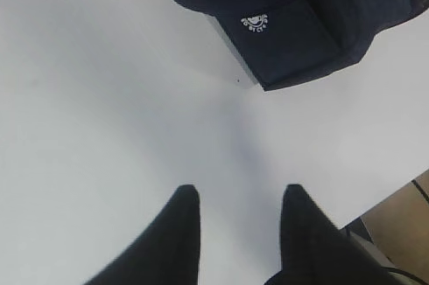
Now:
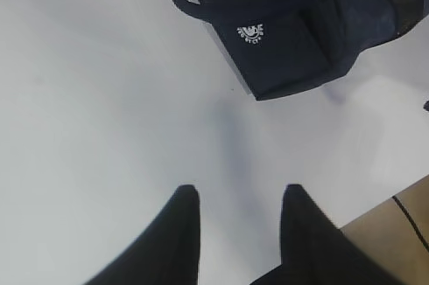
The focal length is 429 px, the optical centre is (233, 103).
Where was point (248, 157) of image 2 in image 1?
[257, 153]
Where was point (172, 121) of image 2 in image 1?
[176, 119]
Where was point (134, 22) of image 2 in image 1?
[130, 17]
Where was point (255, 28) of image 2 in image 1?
[259, 16]
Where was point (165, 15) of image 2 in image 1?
[161, 8]
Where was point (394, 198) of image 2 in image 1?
[413, 181]
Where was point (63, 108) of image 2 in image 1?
[61, 113]
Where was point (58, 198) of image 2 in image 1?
[62, 207]
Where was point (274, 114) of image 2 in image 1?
[282, 105]
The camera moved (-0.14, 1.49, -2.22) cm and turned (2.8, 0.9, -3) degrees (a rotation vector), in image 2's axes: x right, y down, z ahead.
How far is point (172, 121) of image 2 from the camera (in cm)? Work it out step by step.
Match in image 1: (176, 119)
Lens distortion: small
With the camera's turn undone = (176, 119) rotated by (-2.8, -0.9, 3) degrees = (168, 137)
Disparity in y = 137 - 121 = 16 px
Pixels from centre = 137 - 103 = 34 px
Depth = (focal length * move down - pixels from centre * move ahead) / disparity = (429 * 1.49 - 34 * (-2.22)) / 16 = (639.21 - (-75.48)) / 16 = 714.69 / 16 = 44.7 cm
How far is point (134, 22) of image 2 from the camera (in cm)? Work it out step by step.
Match in image 1: (130, 17)
Lens distortion: small
With the camera's turn undone = (130, 17) rotated by (-2.8, -0.9, 3) degrees = (128, 33)
Disparity in y = 33 - 22 = 11 px
Pixels from centre = 33 - 103 = -70 px
Depth = (focal length * move down - pixels from centre * move ahead) / disparity = (429 * 1.49 - (-70) * (-2.22)) / 11 = (639.21 - 155.4) / 11 = 483.81 / 11 = 44.0 cm
